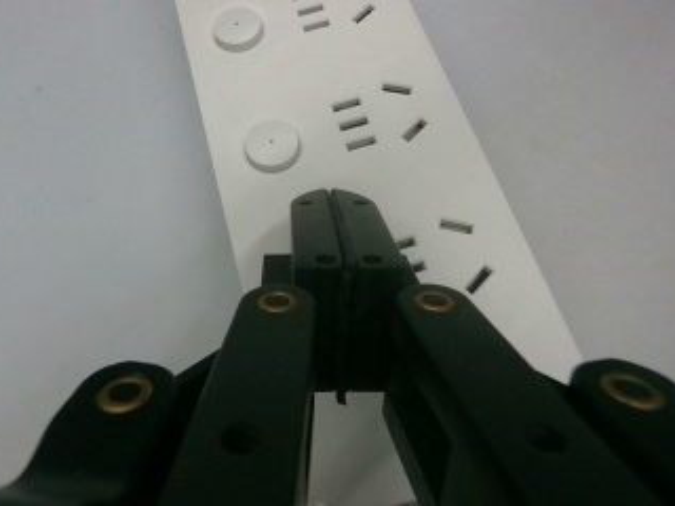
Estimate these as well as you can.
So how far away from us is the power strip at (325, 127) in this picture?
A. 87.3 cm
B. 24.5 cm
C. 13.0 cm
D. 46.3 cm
C.
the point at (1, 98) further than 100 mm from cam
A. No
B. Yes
B.
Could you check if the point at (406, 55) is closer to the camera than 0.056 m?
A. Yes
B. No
B.
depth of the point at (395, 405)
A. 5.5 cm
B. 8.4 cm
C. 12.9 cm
B.
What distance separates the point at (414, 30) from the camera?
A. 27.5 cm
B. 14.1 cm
B.
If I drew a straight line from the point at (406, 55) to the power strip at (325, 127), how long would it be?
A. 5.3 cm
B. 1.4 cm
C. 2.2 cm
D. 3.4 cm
D.
